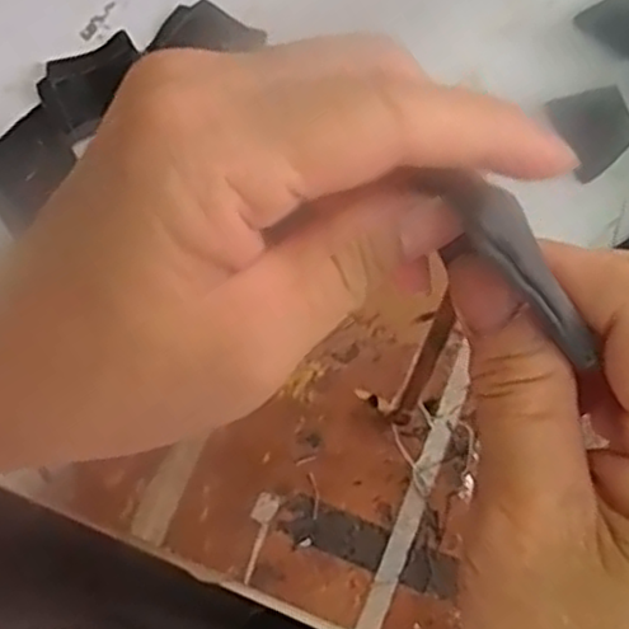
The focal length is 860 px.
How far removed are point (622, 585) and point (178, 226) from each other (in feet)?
0.325

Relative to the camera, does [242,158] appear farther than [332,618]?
No

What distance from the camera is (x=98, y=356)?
0.153m

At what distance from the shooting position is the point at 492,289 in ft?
0.575

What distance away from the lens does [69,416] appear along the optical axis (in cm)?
16.3

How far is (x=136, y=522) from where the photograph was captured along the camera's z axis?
37.1 cm

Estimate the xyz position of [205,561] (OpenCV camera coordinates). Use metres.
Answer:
(-0.045, 0.102, 0.367)

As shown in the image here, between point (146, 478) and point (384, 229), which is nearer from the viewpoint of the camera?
point (384, 229)

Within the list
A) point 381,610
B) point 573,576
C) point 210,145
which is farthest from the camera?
point 381,610

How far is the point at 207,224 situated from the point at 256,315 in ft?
0.064

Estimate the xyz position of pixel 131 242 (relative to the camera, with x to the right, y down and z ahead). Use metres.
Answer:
(-0.030, -0.012, 0.143)

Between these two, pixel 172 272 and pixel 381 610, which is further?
pixel 381 610

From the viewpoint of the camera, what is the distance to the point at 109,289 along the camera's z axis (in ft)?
0.481

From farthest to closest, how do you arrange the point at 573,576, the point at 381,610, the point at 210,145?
the point at 381,610
the point at 573,576
the point at 210,145

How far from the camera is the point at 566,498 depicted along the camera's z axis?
0.161 metres

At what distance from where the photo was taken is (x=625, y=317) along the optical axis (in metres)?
0.161

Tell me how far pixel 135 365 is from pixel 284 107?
0.172ft

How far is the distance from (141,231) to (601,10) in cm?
37.3

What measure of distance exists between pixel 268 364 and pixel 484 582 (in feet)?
0.194

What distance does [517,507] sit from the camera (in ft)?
0.535

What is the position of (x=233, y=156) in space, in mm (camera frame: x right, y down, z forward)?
(-13, -25, 137)

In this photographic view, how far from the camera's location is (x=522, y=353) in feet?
0.562
